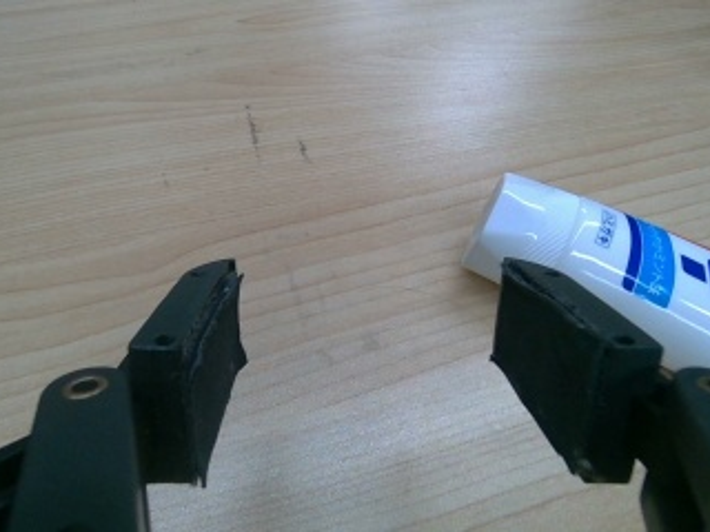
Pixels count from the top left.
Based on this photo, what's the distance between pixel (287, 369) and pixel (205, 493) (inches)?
I'd say 1.8 inches.
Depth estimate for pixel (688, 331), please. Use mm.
152 millimeters, roughly.
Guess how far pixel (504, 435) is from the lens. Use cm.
I'd say 15.5 centimeters.
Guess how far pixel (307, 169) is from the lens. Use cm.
Around 21.6 centimeters.
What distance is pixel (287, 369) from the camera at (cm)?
About 16.2 centimeters.
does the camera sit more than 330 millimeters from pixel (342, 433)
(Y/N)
N
